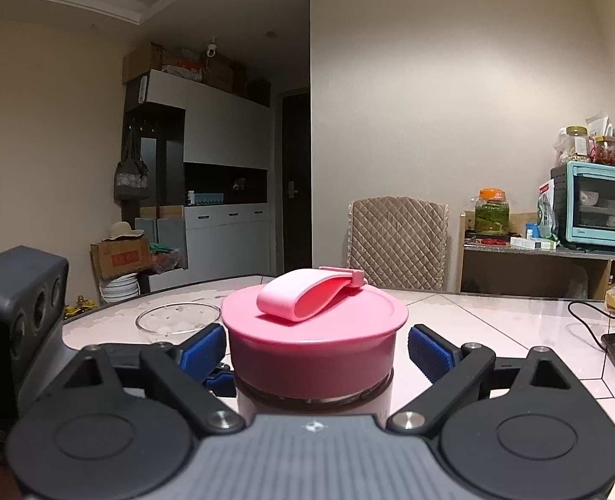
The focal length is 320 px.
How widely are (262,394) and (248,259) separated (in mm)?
2865

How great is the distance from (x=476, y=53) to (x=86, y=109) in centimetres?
241.5

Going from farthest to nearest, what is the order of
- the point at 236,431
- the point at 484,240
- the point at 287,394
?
the point at 484,240
the point at 287,394
the point at 236,431

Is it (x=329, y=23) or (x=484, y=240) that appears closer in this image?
(x=484, y=240)

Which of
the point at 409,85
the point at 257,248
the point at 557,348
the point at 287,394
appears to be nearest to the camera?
the point at 287,394

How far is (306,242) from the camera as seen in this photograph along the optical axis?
127.01 inches

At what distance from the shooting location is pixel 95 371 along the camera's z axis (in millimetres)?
72

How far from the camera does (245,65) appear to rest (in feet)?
8.622

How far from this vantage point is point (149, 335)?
0.788ft

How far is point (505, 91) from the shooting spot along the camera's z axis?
1.049 metres

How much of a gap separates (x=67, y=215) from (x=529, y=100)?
270.2 cm

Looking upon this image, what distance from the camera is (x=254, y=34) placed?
204.9 cm

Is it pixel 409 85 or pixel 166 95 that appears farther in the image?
pixel 166 95

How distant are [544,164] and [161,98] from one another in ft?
7.703

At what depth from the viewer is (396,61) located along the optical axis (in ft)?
4.107

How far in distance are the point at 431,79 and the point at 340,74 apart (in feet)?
1.466

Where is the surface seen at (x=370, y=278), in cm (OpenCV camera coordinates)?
(25.9, 11.6, 128.0)

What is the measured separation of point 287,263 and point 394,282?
86.72 inches

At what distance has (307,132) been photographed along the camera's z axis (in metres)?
3.058

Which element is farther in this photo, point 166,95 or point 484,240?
point 166,95

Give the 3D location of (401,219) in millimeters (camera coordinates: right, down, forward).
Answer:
(377, -124, 1227)

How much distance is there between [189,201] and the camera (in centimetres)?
243.3

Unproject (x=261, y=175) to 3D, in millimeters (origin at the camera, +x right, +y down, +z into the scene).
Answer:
(-481, -775, 3193)
